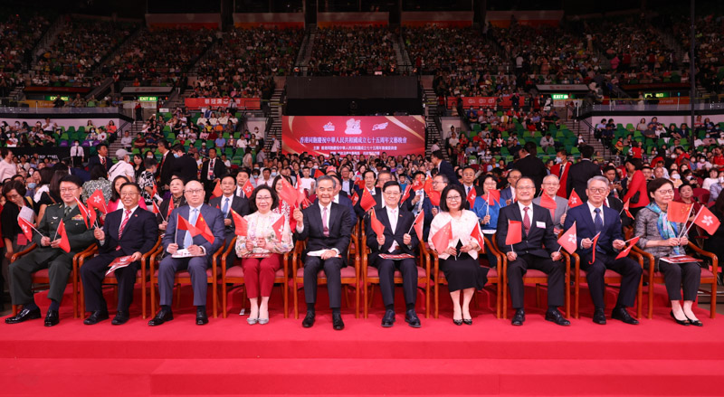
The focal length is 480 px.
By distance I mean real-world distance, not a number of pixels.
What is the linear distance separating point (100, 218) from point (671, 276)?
15.9 ft

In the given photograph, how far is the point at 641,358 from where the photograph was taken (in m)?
3.20

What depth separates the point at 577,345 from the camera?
322 centimetres

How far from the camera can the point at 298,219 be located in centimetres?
384

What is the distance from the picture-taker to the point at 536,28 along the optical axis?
23.1 metres

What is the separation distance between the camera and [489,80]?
54.4 feet

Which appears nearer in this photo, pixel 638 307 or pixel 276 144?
pixel 638 307

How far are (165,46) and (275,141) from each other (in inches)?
430

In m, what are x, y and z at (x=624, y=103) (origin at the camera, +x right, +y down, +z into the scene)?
(7.79, -2.81, 14.09)

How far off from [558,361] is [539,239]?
1041 millimetres

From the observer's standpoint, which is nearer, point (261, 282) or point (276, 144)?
point (261, 282)

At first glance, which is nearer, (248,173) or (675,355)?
(675,355)

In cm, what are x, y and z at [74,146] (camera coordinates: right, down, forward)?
(-714, -128, 1182)

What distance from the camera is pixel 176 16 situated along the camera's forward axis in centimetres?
2447

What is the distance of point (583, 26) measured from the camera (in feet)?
70.7

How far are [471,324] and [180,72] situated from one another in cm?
1820

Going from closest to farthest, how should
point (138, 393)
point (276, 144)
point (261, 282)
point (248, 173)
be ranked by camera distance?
point (138, 393)
point (261, 282)
point (248, 173)
point (276, 144)

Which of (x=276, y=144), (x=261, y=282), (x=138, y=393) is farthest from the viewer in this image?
(x=276, y=144)

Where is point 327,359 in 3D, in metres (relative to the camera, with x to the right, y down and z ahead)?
(-0.24, 1.09, 3.23)

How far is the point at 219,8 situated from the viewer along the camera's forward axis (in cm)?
2458

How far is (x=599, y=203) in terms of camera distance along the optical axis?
385cm

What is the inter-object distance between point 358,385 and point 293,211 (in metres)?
1.51

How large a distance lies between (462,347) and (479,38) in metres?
21.2
